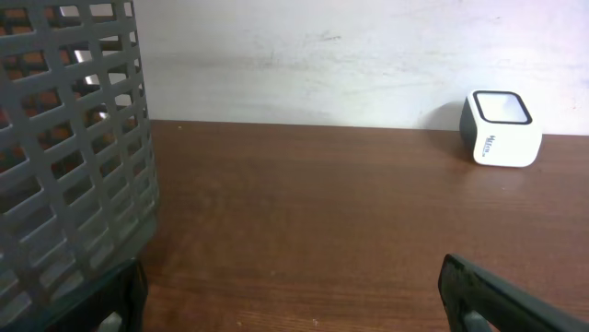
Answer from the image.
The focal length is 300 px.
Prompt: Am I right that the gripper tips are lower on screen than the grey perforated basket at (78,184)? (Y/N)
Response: Y

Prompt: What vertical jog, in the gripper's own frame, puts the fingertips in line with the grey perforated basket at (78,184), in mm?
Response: 45 down

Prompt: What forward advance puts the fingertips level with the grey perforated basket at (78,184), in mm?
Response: 135

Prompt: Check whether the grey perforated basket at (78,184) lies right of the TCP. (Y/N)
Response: N

